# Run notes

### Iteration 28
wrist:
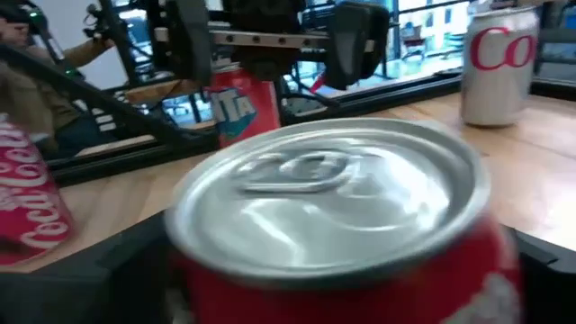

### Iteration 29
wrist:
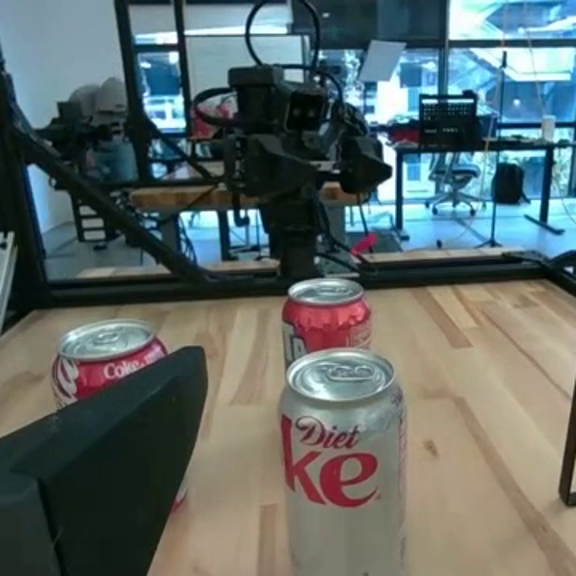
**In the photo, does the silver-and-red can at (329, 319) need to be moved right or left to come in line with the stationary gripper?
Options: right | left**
right

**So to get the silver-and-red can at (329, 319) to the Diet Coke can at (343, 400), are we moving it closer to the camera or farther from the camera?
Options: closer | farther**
closer

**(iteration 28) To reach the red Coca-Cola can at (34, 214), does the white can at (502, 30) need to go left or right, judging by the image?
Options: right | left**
left

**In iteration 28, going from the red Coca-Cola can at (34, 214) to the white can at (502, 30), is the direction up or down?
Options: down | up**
up

